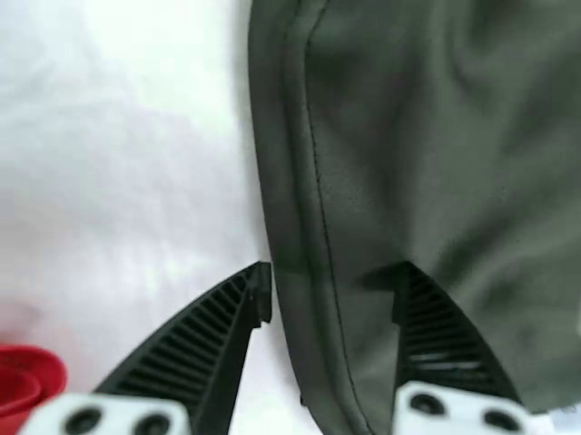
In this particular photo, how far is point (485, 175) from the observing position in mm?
124

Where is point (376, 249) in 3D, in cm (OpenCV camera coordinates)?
(2.7, 1.0, 12.8)

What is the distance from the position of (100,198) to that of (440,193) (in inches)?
4.20

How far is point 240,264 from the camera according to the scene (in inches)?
5.52

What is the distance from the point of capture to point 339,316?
135mm

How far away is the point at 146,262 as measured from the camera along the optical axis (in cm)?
14.0

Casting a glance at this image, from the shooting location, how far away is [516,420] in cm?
7.0

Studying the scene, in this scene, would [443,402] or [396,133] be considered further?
[396,133]

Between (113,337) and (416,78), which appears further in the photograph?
(113,337)

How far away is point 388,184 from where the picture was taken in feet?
0.404

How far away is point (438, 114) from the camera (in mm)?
117

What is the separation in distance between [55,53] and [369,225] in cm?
10.4

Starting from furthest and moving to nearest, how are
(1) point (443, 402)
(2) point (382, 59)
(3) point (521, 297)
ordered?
(3) point (521, 297) > (2) point (382, 59) > (1) point (443, 402)

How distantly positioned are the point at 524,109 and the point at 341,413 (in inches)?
4.62

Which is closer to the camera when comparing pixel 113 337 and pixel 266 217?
pixel 266 217

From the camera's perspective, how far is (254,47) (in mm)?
114

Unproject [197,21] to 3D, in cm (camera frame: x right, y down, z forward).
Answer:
(-2.6, -5.4, 11.3)

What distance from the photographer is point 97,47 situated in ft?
0.379

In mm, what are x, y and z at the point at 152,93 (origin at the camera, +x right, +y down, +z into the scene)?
(-40, -36, 120)

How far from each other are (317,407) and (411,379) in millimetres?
81

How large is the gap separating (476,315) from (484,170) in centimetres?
4.8

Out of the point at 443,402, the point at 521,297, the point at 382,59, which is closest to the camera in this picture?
the point at 443,402

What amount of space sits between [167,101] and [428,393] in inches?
3.99
